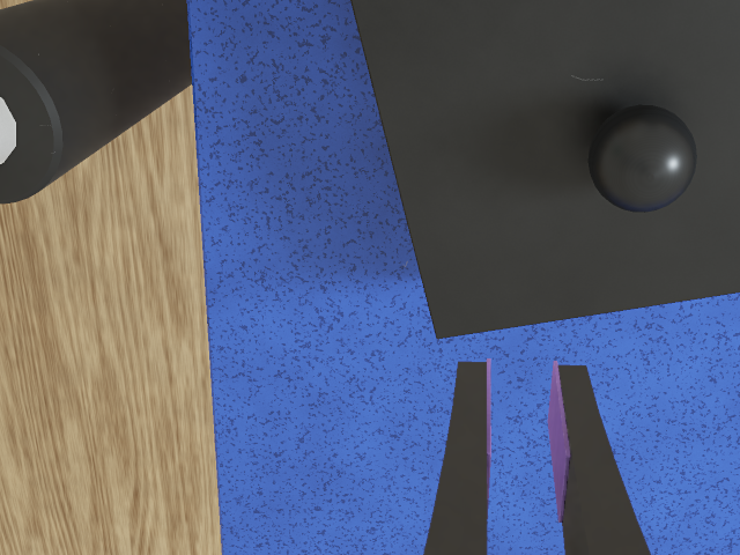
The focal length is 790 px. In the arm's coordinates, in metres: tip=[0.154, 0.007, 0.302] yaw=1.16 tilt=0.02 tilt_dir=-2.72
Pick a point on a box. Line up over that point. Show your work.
Box: at (539, 101)
Where the gripper would land: (507, 104)
Error right in the image ≈ 0.014 m
Error up in the image ≈ 0.002 m
Image right, in the arm's axes = (cos(yaw), sin(yaw)) = (cos(1.16), sin(1.16)) = (0.399, 0.917)
Image up, in the arm's axes = (-sin(yaw), cos(yaw)) = (-0.917, 0.399)
Move = error right * image right + error up * image up = 0.014 * (0.399, 0.917) + 0.002 * (-0.917, 0.399) = (0.004, 0.014) m
New position = tip + move = (0.154, 0.007) + (0.004, 0.014) = (0.158, 0.021) m
Distance to move = sqrt(0.004^2 + 0.014^2) = 0.015 m
Lined up before moving (within 0.02 m)? 0.015 < 0.02, so yes
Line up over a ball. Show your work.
Ball: at (642, 158)
Where the gripper would land: (507, 104)
Error right in the image ≈ 0.052 m
Error up in the image ≈ -0.008 m
Image right, in the arm's axes = (cos(yaw), sin(yaw)) = (cos(1.16), sin(1.16)) = (0.399, 0.917)
Image up, in the arm's axes = (-sin(yaw), cos(yaw)) = (-0.917, 0.399)
Move = error right * image right + error up * image up = 0.052 * (0.399, 0.917) + (-0.008) * (-0.917, 0.399) = (0.028, 0.044) m
New position = tip + move = (0.154, 0.007) + (0.028, 0.044) = (0.182, 0.051) m
Distance to move = sqrt(0.028^2 + 0.044^2) = 0.052 m
Lined up before moving (within 0.02 m)? 0.052 >= 0.02, so no
